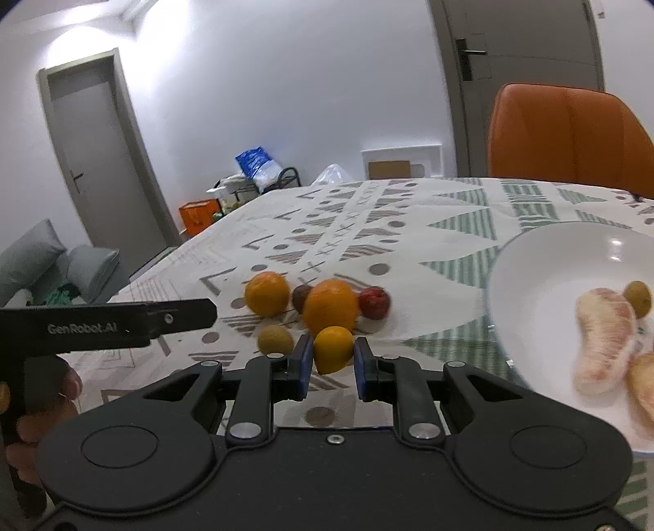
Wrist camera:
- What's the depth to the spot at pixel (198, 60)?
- 1.699 meters.
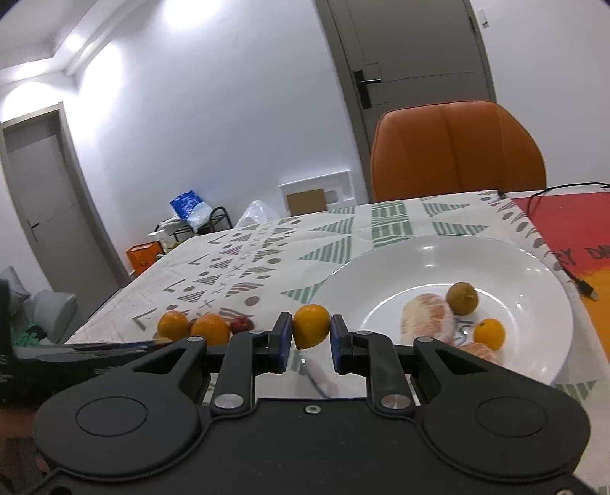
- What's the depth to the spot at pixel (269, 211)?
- 1.802 meters.
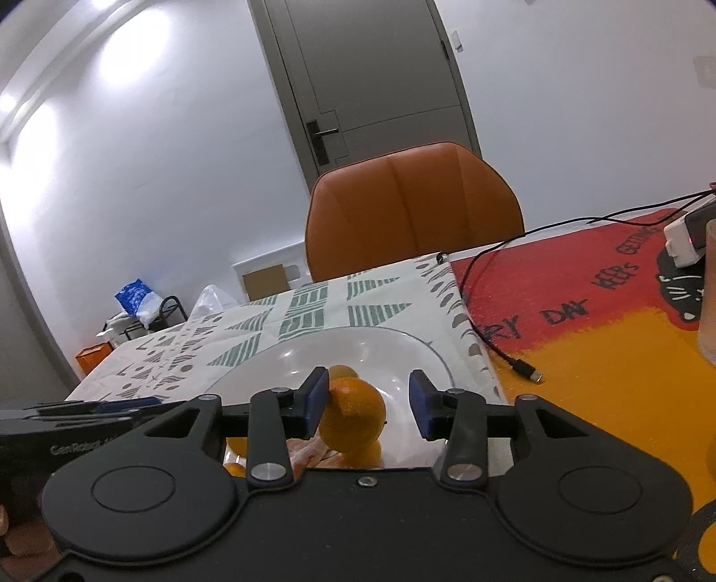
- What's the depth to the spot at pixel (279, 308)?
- 0.476 meters.
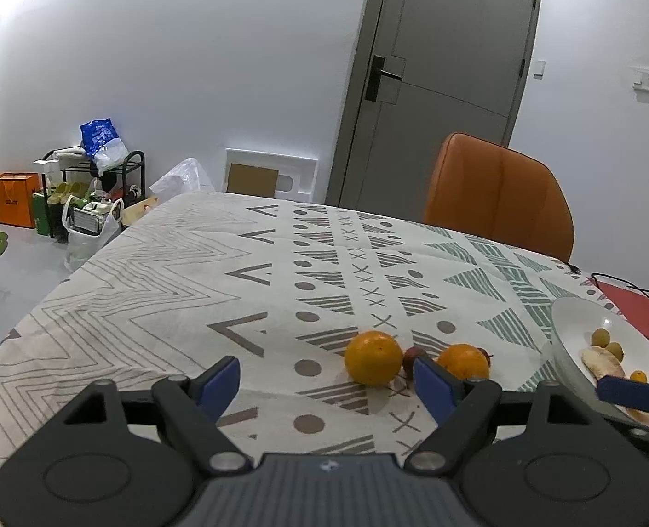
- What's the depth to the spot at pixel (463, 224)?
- 0.741 meters.
